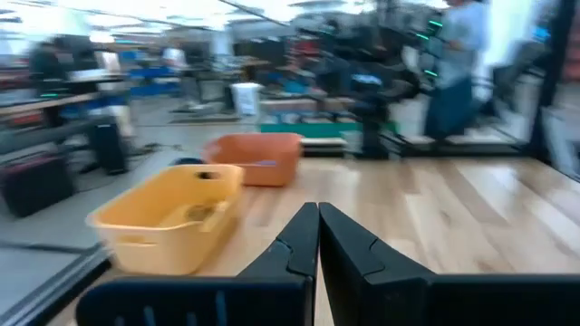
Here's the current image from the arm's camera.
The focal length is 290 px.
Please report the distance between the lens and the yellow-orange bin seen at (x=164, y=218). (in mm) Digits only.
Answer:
494
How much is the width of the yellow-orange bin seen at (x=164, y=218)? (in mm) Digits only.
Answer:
202
